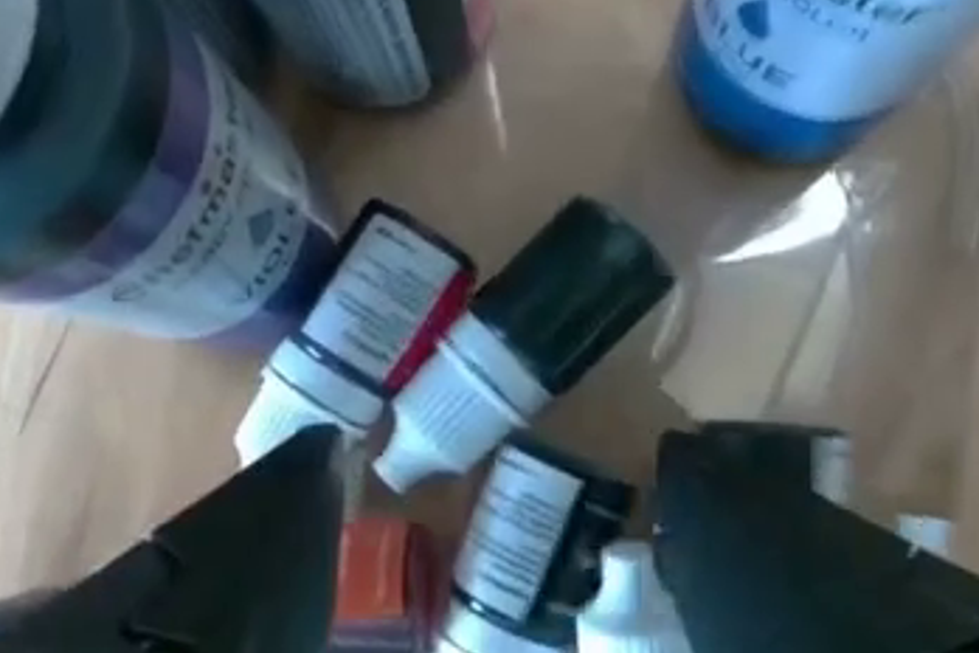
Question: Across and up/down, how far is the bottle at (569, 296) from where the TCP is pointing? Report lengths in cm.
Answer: Right 0.8 cm / up 1.6 cm

